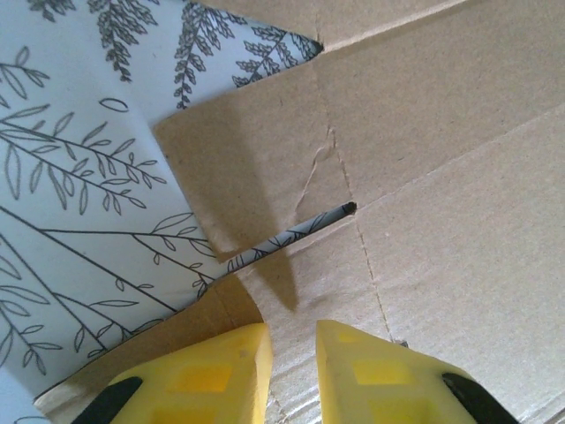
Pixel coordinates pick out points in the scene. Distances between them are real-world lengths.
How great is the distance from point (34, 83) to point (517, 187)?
0.140 metres

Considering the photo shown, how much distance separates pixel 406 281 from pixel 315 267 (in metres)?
0.034

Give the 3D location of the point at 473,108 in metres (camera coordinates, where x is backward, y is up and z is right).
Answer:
(-0.105, 0.032, 0.058)

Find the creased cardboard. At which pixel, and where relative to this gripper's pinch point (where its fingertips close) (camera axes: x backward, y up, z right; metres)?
(441, 177), offset (-0.011, 0.045, 0.046)

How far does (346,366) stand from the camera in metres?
0.068

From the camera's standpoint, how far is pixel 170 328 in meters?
0.082

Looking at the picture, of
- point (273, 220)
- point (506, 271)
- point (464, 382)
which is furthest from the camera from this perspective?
point (506, 271)

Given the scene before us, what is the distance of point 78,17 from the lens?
62mm

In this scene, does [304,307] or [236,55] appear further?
[304,307]

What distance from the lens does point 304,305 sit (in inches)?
3.78

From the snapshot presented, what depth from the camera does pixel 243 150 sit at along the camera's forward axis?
0.079 meters

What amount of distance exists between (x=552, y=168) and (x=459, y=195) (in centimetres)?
4.7

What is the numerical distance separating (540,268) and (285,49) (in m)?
0.132

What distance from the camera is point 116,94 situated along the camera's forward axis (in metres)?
0.067

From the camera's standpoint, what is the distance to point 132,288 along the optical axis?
0.077 meters

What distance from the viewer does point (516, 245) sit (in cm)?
12.6

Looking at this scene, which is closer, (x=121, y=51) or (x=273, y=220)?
(x=121, y=51)

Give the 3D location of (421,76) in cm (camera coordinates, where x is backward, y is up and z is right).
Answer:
(-9.5, 3.8, 3.8)
